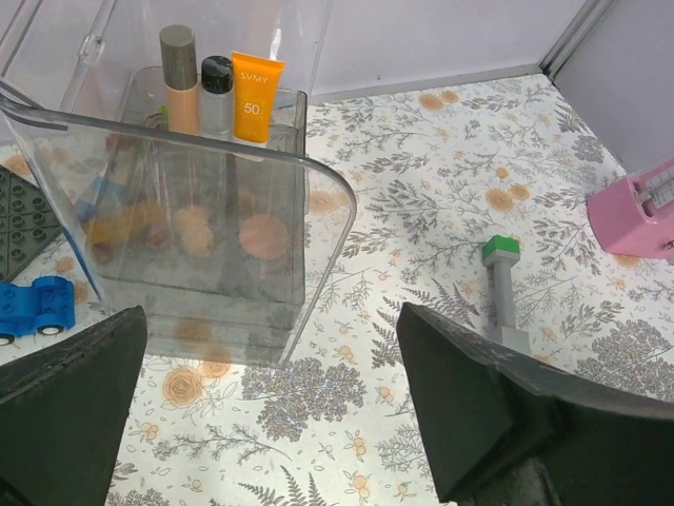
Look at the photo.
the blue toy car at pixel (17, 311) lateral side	left
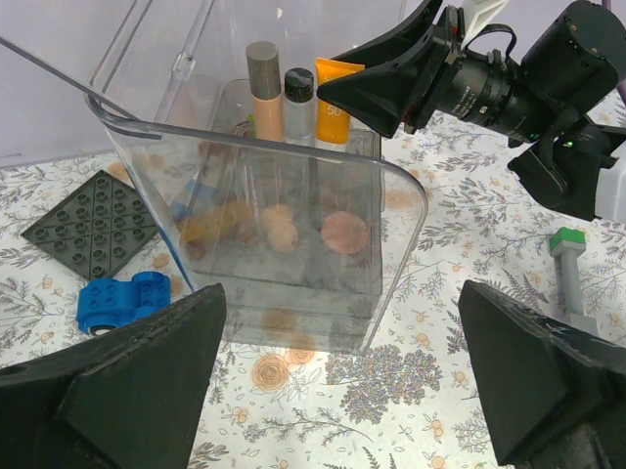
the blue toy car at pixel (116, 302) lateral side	left
